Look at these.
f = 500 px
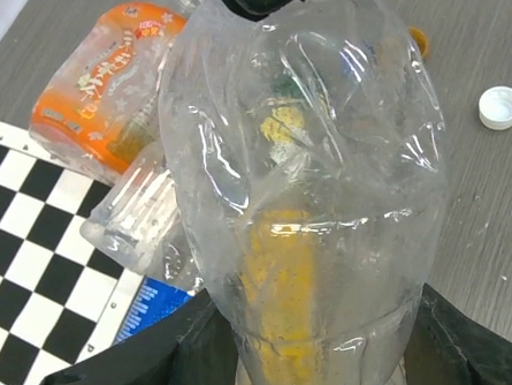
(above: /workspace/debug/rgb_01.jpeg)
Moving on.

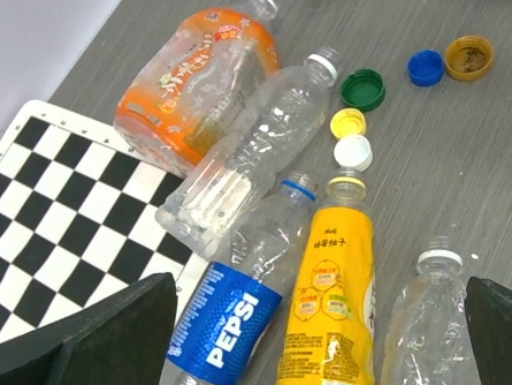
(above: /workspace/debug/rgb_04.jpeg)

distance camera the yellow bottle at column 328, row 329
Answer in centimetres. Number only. 30.0
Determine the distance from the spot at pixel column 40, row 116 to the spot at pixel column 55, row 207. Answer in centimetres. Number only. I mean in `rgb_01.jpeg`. 9.4
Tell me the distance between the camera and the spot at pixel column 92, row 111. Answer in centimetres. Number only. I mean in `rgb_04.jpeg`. 58.5
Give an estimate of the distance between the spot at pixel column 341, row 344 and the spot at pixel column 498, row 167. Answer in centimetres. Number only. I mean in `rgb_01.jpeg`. 30.8
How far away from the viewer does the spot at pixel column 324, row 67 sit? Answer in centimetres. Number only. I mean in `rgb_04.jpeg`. 42.7
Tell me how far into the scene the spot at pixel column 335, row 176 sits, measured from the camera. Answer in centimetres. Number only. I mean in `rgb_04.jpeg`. 39.5
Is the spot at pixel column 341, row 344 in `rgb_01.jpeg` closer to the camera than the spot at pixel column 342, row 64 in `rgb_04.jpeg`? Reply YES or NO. YES
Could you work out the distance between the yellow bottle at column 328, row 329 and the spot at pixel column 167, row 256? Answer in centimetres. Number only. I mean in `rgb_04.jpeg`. 20.1
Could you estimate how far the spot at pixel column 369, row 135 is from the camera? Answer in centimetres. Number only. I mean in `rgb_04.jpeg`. 42.7
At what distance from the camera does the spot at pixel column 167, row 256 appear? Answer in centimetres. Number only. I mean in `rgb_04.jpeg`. 45.6
